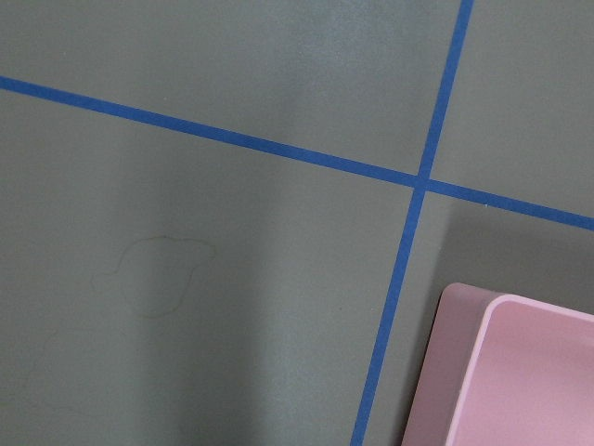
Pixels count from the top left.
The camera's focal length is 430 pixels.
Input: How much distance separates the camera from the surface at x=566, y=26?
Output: It's roughly 35.4 centimetres from the lens.
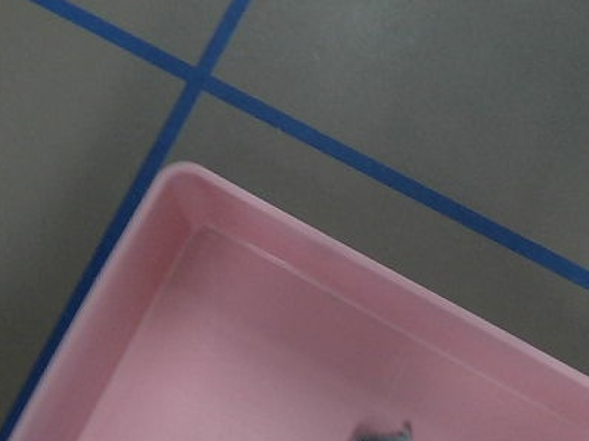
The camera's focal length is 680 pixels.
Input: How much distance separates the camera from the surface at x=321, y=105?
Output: It's roughly 41.5 centimetres from the lens.
